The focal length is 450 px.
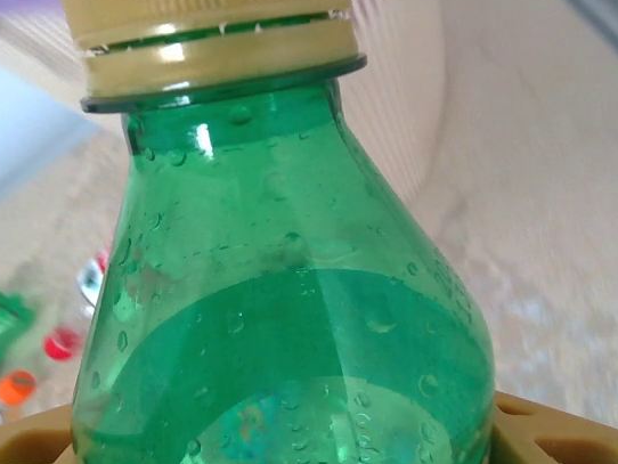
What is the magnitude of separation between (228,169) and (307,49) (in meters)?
0.020

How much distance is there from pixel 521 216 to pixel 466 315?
0.297 metres

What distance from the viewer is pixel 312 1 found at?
0.062m

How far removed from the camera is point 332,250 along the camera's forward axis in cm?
6.1

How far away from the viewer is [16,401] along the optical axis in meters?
0.428

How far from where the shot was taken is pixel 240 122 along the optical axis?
0.200 ft

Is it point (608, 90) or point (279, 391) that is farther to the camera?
point (608, 90)

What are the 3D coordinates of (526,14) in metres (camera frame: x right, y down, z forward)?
(0.185, -0.185, 0.385)

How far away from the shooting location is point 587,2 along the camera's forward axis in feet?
1.249

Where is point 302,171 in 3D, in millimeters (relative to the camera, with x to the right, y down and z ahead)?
(-1, -8, 63)

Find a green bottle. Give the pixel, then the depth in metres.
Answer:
(287, 316), 0.058 metres

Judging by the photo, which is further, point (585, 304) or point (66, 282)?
point (66, 282)

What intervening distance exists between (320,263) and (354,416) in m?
0.020

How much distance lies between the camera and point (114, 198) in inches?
20.06

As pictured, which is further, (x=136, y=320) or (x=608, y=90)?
(x=608, y=90)

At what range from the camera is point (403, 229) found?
0.070 metres

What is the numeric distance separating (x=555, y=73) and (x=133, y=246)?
390mm

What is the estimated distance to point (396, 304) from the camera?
0.203 feet
